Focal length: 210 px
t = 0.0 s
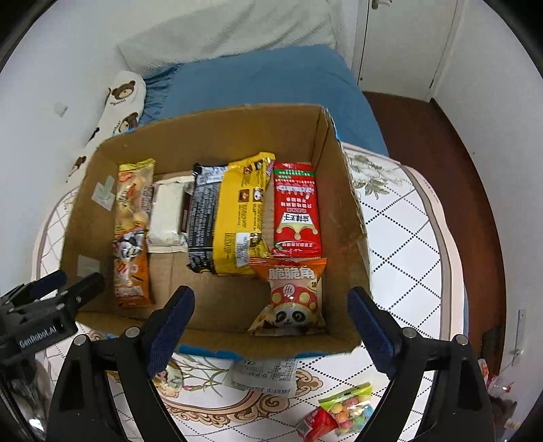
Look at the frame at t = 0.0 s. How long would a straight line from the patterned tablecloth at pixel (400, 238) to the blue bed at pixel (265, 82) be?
1065 mm
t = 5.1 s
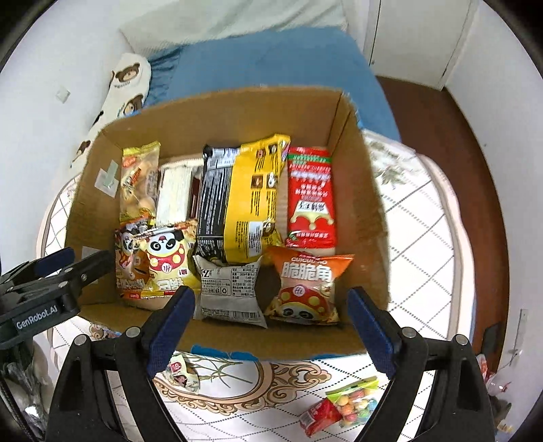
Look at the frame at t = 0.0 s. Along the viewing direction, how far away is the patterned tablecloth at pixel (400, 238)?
277 mm
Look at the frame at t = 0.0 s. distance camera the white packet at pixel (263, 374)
224 mm
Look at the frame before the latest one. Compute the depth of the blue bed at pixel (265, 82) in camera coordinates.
929 mm
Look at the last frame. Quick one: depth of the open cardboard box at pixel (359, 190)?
201 mm
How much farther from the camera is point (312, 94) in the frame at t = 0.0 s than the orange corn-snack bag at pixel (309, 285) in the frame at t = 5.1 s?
665 mm
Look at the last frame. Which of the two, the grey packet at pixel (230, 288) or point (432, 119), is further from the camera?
point (432, 119)
